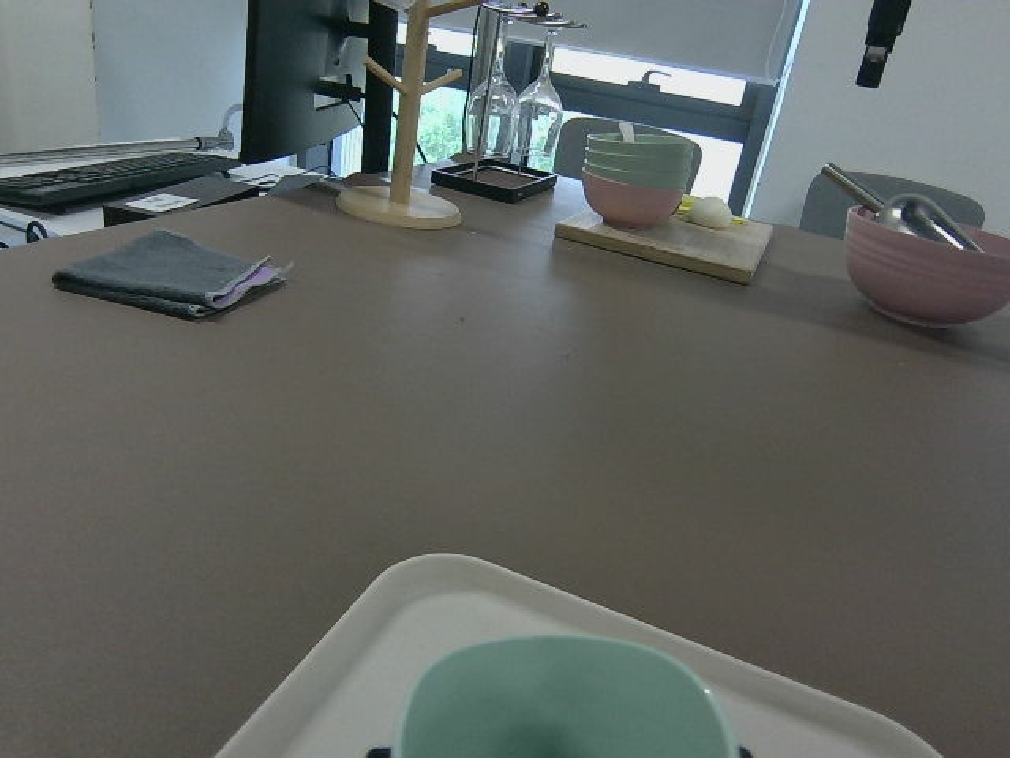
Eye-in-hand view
the pink bowl located at [633, 206] max extent ... 10.8 centimeters
width of the pink bowl located at [633, 206] in scene ... 5.1 centimeters
